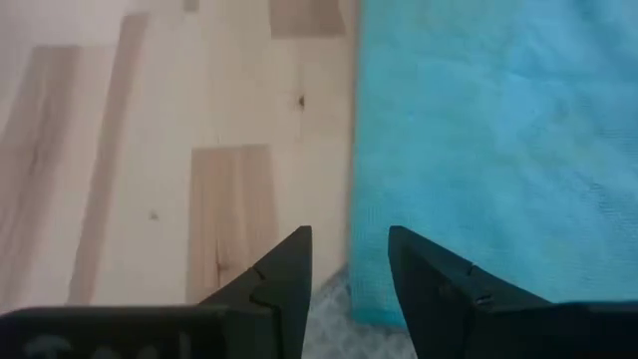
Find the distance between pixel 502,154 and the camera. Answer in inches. 6.6 inches.
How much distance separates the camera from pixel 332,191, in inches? 5.9 inches.
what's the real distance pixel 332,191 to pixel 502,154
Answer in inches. 3.6 inches.
